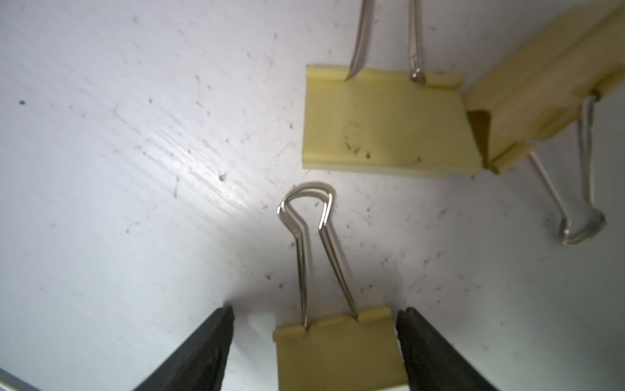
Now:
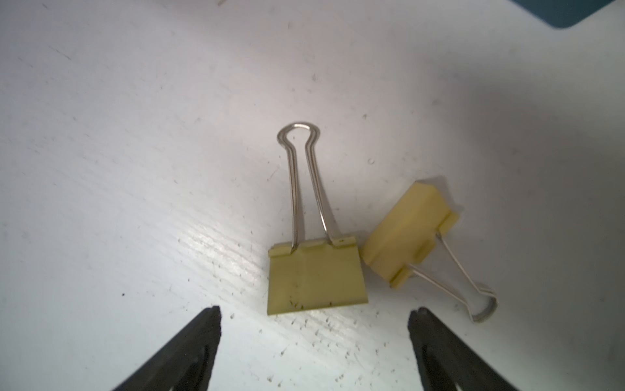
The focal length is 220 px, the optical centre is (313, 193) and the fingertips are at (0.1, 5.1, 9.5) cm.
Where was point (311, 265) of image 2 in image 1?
[381, 102]
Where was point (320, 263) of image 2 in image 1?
[399, 103]
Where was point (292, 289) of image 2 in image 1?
[348, 129]
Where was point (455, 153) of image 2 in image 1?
out of view
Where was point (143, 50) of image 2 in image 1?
out of view
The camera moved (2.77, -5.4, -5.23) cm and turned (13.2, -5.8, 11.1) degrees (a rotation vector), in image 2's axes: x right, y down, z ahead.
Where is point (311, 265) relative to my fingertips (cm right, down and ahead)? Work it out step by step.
Same point in image 1: (381, 102)
Lens distortion: small
Without the rotation = (381, 102) rotated by (-13.2, 5.8, -11.1) degrees = (387, 142)
Disparity in y = 142 - 265 = -123 px
Pixels from centre = 142 - 193 = -51 px
Depth = (focal length · move down - pixels from centre · move ahead) / disparity = (220 · (-5.4) - (-51) · (-5.23)) / (-123) = (-1188 - 266.73) / (-123) = -1454.73 / (-123) = 11.8 cm
Right of the camera ≈ -0.1 cm
Down from the camera ≈ 3.6 cm
From the fingertips = (right, down, depth) - fingertips = (-0.1, 3.6, 11.8) - (0.1, 5.1, 9.5) = (-0.2, -1.5, 2.3) cm
If I closed now, would that point be between the fingertips? no
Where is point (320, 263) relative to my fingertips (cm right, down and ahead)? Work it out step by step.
Same point in image 1: (399, 103)
Lens distortion: small
Without the rotation = (399, 103) rotated by (-13.2, 5.8, -11.1) degrees = (404, 139)
Disparity in y = 139 - 263 = -124 px
Pixels from centre = 139 - 193 = -54 px
Depth = (focal length · move down - pixels from centre · move ahead) / disparity = (220 · (-5.4) - (-54) · (-5.23)) / (-124) = (-1188 - 282.42) / (-124) = -1470.42 / (-124) = 11.9 cm
Right of the camera ≈ 0.4 cm
Down from the camera ≈ 3.5 cm
From the fingertips = (right, down, depth) - fingertips = (0.4, 3.5, 11.9) - (0.1, 5.1, 9.5) = (0.3, -1.6, 2.4) cm
If I closed now, would that point be between the fingertips? no
